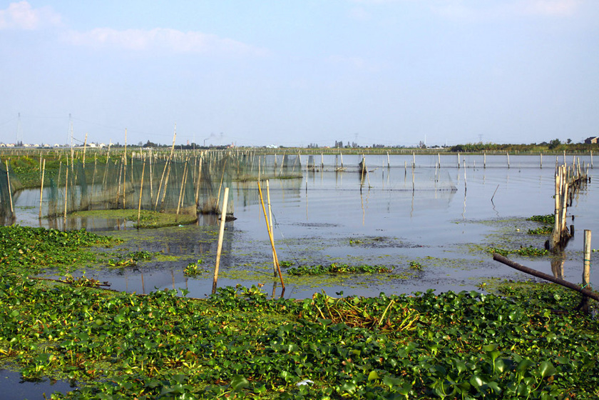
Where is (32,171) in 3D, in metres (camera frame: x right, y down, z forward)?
(-16.81, -1.82, 32.62)

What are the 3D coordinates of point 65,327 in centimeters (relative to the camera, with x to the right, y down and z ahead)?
(-270, 147, 596)

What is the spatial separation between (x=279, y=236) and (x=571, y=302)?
862 centimetres

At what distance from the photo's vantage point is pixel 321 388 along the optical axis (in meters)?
4.74

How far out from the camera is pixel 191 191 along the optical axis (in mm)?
16469

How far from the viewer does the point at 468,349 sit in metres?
5.67

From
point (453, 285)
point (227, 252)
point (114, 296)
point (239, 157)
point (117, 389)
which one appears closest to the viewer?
point (117, 389)

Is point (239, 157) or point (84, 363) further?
point (239, 157)

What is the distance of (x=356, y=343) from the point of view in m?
5.48

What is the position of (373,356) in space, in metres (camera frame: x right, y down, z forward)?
(0.74, 1.57, 5.20)

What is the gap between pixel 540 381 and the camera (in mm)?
4543

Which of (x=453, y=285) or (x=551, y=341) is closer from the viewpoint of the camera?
(x=551, y=341)

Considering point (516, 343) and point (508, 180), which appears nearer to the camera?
point (516, 343)

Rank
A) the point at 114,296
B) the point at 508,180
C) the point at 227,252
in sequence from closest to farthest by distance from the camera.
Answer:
the point at 114,296 < the point at 227,252 < the point at 508,180

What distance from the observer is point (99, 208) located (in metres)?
17.4

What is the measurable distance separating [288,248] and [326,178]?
27314 millimetres

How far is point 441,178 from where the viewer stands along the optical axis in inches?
1534

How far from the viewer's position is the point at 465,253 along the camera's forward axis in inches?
485

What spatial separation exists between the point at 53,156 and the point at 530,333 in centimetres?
5505

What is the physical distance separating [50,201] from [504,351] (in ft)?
47.2

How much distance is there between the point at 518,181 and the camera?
37.0m

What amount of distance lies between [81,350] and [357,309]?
3239 millimetres

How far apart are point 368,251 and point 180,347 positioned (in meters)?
7.58
